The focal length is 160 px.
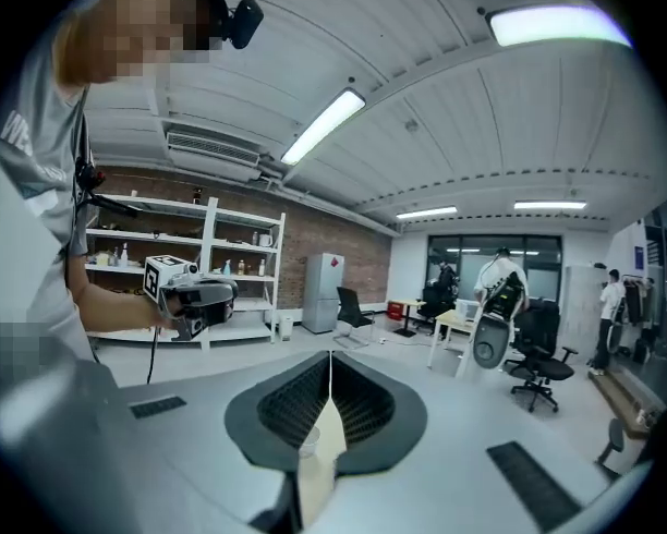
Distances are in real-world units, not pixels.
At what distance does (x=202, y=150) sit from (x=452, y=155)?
3.48m

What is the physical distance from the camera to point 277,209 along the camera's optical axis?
3224 millimetres

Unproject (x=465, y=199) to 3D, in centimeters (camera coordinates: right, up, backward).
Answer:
(281.7, 142.8, -289.4)

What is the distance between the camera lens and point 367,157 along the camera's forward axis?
2300 mm

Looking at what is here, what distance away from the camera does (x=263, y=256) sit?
2.99 metres

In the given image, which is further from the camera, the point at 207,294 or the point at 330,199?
the point at 330,199

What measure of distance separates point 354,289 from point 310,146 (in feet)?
12.54

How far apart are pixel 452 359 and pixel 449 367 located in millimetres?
429

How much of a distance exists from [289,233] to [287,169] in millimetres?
1287

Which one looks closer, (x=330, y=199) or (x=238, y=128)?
(x=238, y=128)

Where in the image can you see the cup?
[310, 439]

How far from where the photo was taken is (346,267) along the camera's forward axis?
4480 millimetres

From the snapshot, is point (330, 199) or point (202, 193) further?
point (330, 199)

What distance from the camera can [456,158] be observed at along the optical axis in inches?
73.10

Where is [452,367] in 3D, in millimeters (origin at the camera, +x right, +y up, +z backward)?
(1926, -1593, -2091)

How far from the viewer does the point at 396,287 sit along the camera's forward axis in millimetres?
5567

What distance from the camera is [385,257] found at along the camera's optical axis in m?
5.60

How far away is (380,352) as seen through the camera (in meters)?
2.60
